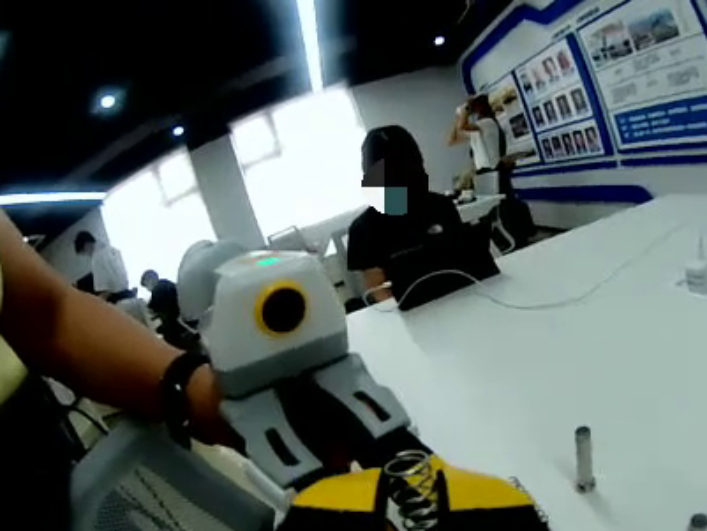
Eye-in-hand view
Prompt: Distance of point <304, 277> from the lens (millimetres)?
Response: 181mm from the camera.

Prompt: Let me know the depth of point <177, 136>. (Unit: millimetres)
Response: About 4469mm.

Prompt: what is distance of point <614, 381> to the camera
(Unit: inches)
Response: About 11.3in from the camera.

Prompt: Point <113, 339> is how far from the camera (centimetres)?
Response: Estimated at 27.2cm.

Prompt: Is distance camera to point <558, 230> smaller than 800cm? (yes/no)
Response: yes

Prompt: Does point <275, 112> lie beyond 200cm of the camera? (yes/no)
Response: yes

